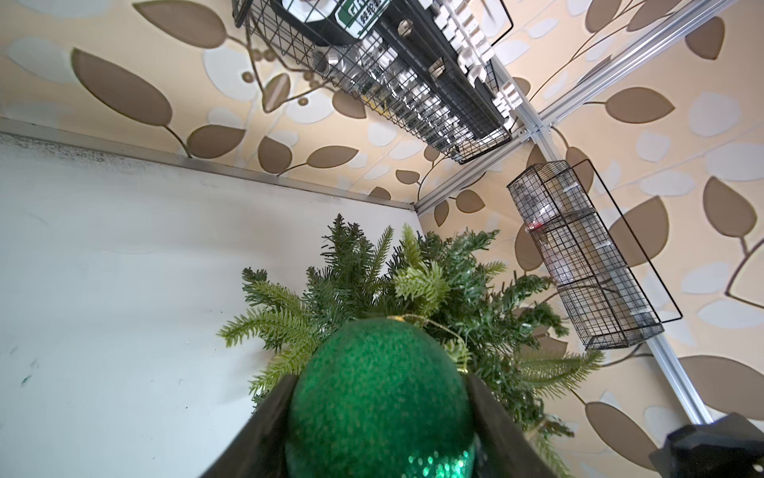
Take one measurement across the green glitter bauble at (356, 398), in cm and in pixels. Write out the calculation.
Actual size: about 4.9 cm
Edge pixels: (292, 398), (467, 398)
Size in pixels = 467 - 292 = 175 px
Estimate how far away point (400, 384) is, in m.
0.070
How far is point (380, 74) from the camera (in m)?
0.268
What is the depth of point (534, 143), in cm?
71.2
